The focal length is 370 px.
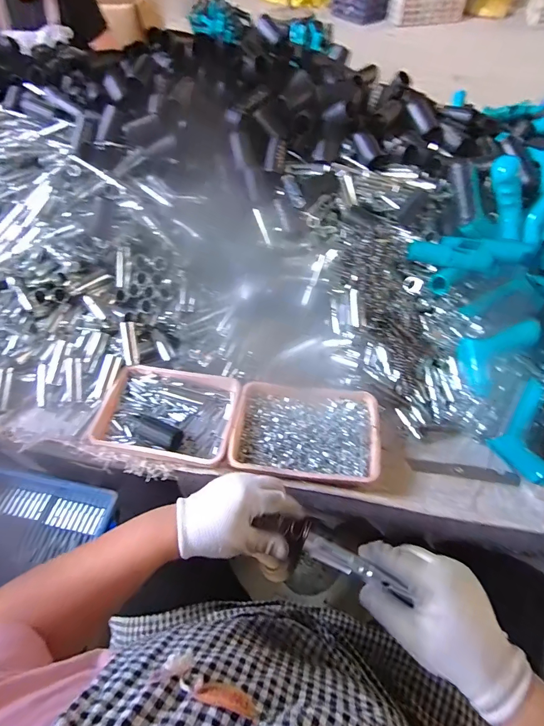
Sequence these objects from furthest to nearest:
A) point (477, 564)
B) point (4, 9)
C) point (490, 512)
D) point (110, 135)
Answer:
point (4, 9), point (477, 564), point (110, 135), point (490, 512)

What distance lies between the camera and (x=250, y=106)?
0.62 meters

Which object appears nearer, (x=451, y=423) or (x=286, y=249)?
(x=451, y=423)

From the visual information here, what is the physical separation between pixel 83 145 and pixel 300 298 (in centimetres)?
44.0

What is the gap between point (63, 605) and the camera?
1.114ft

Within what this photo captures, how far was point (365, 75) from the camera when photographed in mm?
721

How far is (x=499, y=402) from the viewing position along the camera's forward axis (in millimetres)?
553

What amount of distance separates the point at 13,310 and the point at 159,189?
0.31 meters

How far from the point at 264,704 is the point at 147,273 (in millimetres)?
565

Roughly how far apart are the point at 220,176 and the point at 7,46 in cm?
49.3

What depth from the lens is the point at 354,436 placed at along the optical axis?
21.04 inches

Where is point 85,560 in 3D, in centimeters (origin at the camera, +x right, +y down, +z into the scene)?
(-17.6, 18.6, 35.3)

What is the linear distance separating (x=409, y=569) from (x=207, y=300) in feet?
1.59

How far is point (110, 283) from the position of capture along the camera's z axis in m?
0.65

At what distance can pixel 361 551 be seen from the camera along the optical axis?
375 millimetres

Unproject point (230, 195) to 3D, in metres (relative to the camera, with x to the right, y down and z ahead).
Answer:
(-0.071, -0.286, 0.639)

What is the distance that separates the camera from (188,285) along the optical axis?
0.64 m

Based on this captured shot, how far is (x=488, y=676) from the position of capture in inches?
11.32

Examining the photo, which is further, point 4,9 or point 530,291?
point 4,9

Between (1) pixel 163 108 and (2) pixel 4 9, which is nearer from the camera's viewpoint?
(1) pixel 163 108

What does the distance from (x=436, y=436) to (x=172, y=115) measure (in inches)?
25.84

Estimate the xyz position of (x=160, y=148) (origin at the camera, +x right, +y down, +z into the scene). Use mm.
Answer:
(-187, -360, 629)

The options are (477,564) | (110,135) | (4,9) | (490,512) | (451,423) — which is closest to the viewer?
(490,512)
